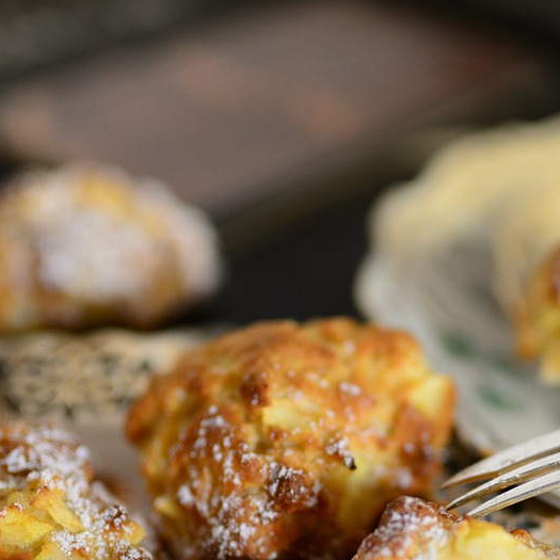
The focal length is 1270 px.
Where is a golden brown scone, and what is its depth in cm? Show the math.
Pixel: (289, 441)
Opposite edges: (150, 490), (450, 386)
Apparent size = √((450 - 150)² + (490 - 386)²) = 318 px
Physical size ≈ 6.0 cm
Depth = focal length × physical size / apparent size = 1270 × 6.0 / 318 = 24.0 cm
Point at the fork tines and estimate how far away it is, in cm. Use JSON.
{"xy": [553, 461], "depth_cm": 24.1}
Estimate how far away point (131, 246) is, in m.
0.34
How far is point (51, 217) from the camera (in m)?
0.34
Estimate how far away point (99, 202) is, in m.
0.34
